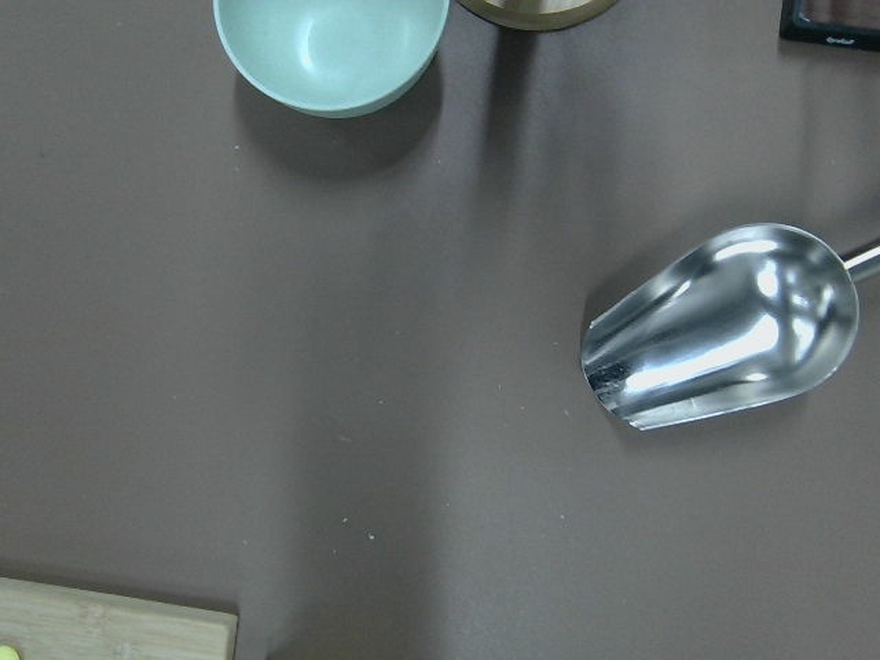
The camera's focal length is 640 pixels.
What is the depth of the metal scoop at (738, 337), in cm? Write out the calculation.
Physical size ≈ 10.0 cm
Edge pixels: (715, 236), (755, 407)
Apparent size = √((755 − 715)² + (407 − 236)²) = 176 px
Depth = focal length × physical size ÷ apparent size = 640 × 10.0 ÷ 176 = 36.4 cm
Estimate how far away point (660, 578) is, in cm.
38.0
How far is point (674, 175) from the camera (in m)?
0.394
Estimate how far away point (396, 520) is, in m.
0.392
